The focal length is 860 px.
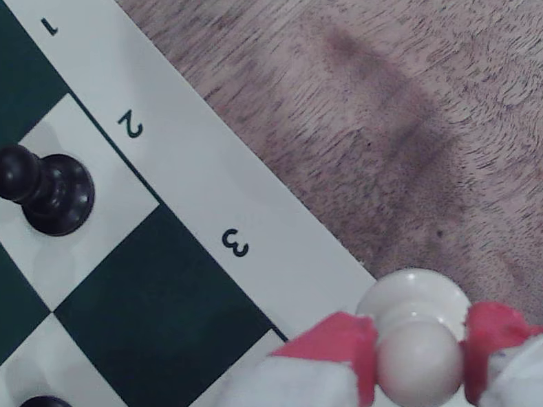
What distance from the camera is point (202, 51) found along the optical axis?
19.5 cm

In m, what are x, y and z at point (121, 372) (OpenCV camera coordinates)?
(-0.034, 0.038, 0.182)

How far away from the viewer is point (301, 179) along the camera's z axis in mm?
184

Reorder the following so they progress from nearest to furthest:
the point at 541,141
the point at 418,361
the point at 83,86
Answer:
the point at 418,361, the point at 541,141, the point at 83,86

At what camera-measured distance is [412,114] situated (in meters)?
0.183

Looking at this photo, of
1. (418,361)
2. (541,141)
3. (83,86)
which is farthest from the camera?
(83,86)

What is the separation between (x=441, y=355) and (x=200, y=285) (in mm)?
78

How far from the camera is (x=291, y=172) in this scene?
0.185 m

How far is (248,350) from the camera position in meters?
0.178

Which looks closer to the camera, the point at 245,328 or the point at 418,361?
the point at 418,361

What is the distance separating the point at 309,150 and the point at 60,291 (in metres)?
0.066

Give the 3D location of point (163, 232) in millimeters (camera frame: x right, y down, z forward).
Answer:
(-24, 7, 186)

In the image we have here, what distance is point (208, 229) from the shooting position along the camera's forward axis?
18.5 cm

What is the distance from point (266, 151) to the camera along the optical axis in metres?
0.187

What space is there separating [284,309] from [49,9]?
97 mm

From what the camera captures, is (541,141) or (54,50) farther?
(54,50)

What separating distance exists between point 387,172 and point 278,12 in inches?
1.82

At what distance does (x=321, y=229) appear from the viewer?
0.180 meters

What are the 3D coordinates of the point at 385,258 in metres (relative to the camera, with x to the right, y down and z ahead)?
(0.024, 0.012, 0.178)

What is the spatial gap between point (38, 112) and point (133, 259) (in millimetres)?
45

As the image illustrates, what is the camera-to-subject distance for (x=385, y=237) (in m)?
0.178

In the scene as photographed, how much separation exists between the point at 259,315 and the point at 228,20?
0.226 feet
